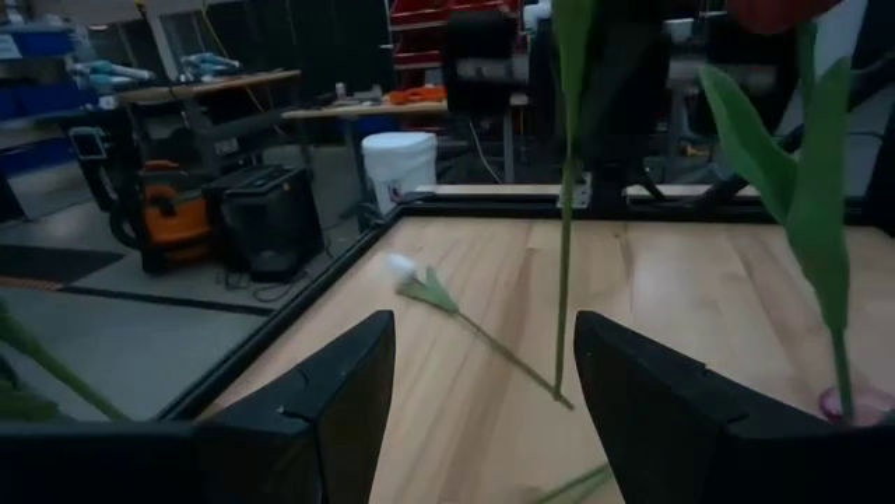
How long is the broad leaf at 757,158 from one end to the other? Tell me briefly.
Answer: Around 5.9 cm, longest side.
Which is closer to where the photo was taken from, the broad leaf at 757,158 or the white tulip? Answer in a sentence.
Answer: The broad leaf is closer.
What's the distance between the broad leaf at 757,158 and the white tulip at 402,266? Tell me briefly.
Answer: ~48.4 cm
